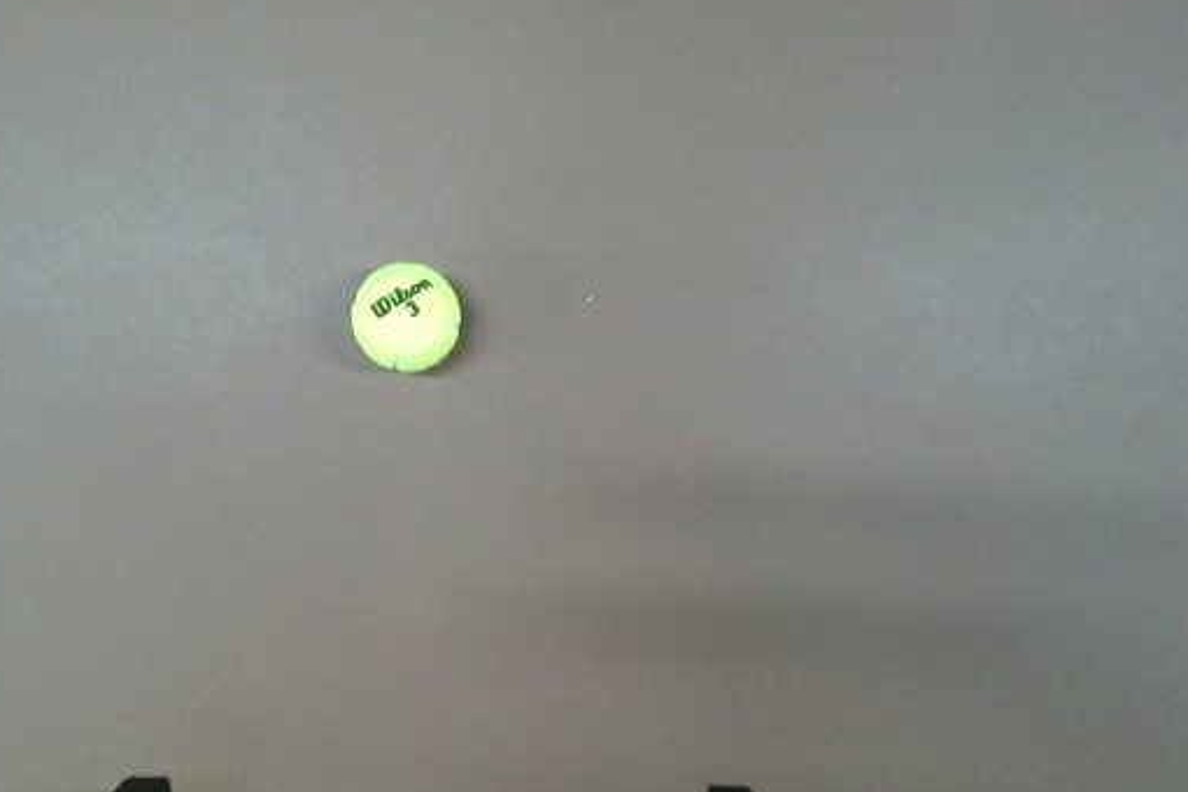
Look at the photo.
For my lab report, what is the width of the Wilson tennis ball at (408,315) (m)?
0.067
